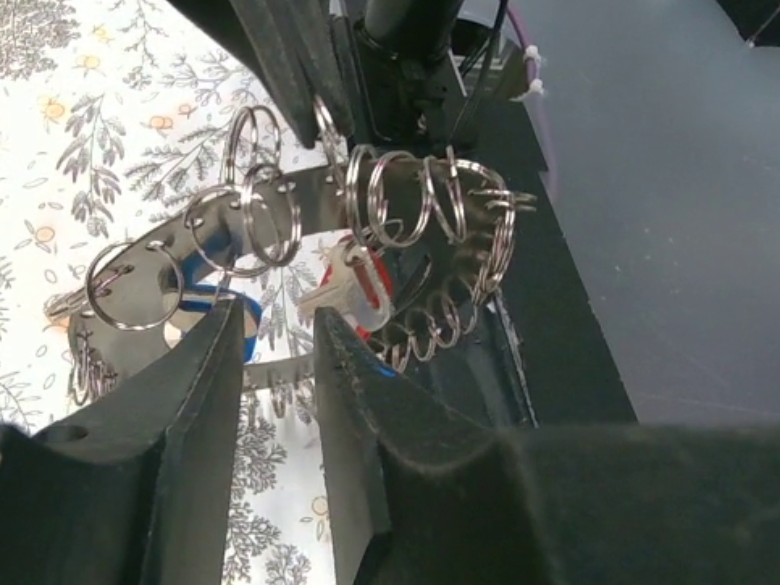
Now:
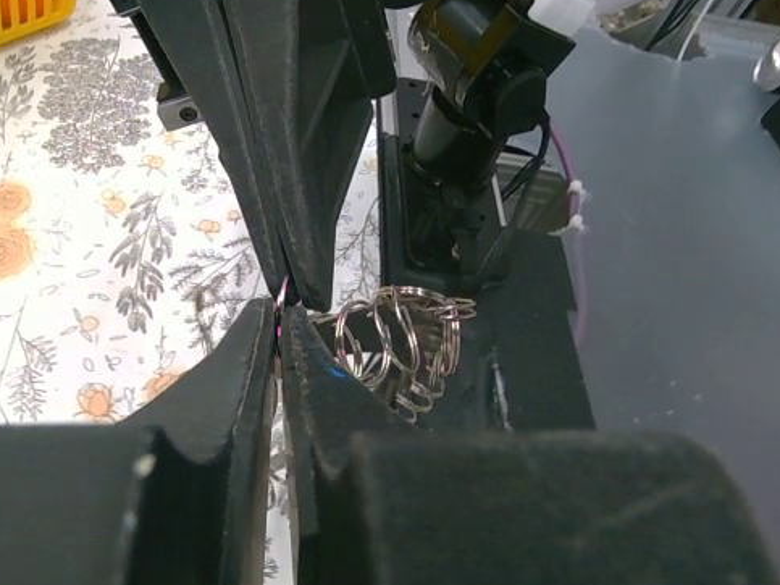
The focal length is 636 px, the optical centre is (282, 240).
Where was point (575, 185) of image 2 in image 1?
[531, 50]
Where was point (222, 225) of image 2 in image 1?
[174, 120]
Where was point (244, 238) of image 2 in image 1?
[200, 131]
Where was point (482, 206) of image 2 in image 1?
[442, 77]
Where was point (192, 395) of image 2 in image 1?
on the gripper
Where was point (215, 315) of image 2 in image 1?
[180, 212]
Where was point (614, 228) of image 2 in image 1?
[573, 90]
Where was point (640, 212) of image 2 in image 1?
[595, 73]
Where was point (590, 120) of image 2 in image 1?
out of view
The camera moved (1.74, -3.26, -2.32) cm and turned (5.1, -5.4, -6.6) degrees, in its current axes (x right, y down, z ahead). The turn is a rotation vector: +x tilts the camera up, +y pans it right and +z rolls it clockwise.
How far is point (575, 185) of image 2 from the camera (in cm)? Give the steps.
Match in image 1: (531, 50)
Lens distortion: small
Corrected for the turn = (531, 50) rotated by (-5.1, 5.4, 6.6) degrees = (615, 137)
Parallax in y = 137 − 185 = -48 px
Pixels from centre = 137 − 240 = -103 px
Depth = (focal length × move down − pixels from centre × move ahead) / parallax = (636 × (-3.26) − (-103) × (-2.32)) / (-48) = (-2073.36 − 238.96) / (-48) = -2312.32 / (-48) = 48.2 cm
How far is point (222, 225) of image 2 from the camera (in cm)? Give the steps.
Match in image 1: (174, 120)
Lens distortion: small
Corrected for the turn = (174, 120) rotated by (-5.1, 5.4, 6.6) degrees = (247, 171)
Parallax in y = 171 − 225 = -54 px
Pixels from centre = 171 − 240 = -69 px
Depth = (focal length × move down − pixels from centre × move ahead) / parallax = (636 × (-3.26) − (-69) × (-2.32)) / (-54) = (-2073.36 − 160.08) / (-54) = -2233.44 / (-54) = 41.4 cm
